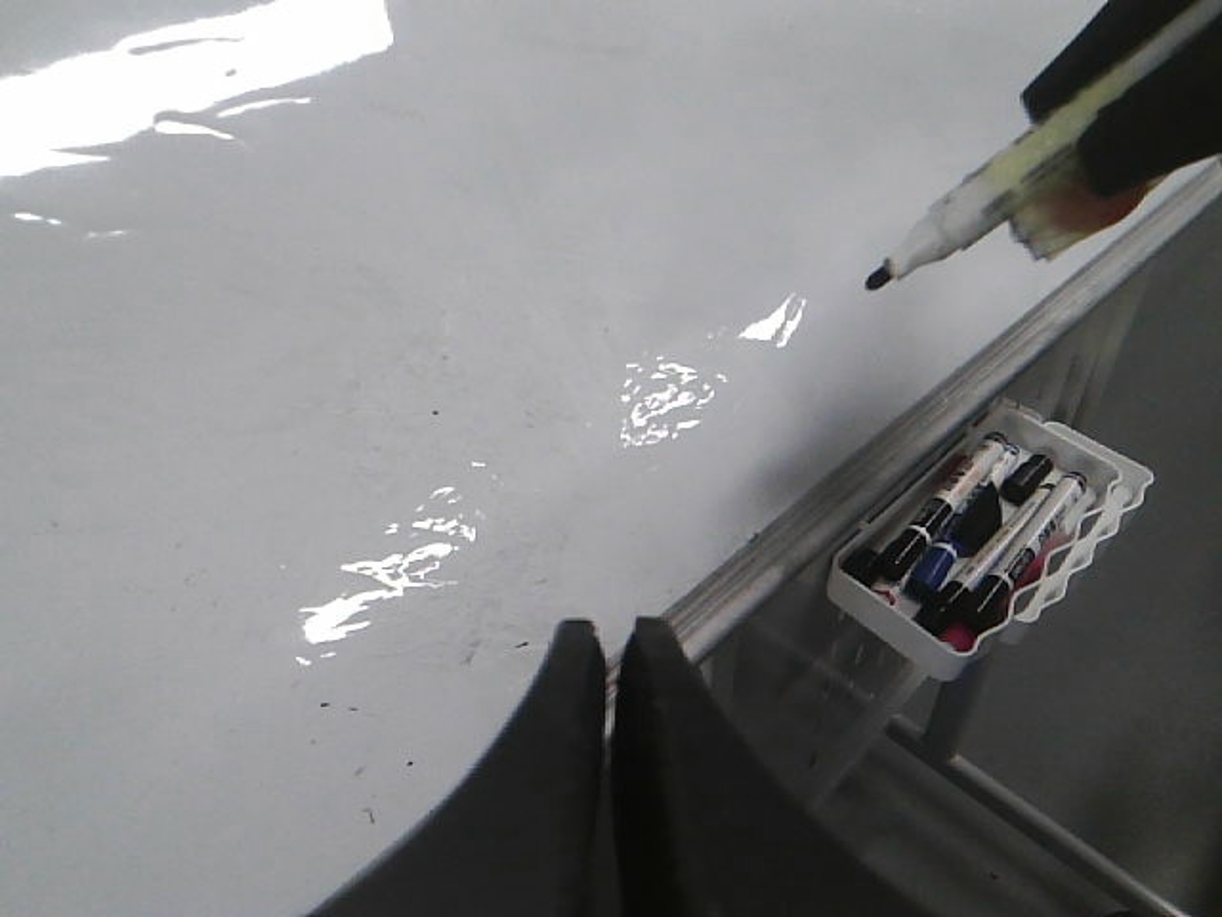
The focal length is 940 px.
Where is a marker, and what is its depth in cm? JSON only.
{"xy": [1041, 161], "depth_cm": 24.0}
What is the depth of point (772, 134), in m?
0.383
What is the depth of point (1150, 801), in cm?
120.3
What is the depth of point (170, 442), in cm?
24.7
